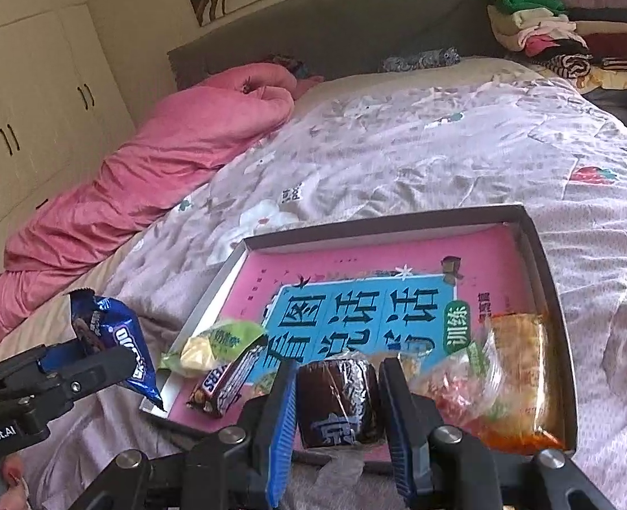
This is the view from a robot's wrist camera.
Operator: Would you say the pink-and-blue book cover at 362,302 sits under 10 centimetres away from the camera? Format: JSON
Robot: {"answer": false}
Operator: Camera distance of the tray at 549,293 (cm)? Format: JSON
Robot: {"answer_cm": 19.8}
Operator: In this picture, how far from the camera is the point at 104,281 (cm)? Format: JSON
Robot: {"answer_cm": 57.8}
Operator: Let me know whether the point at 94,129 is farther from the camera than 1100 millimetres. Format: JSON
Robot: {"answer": true}
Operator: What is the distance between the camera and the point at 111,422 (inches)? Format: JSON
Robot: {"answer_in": 9.8}
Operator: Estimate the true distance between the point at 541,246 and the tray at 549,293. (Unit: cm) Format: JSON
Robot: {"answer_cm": 4.3}
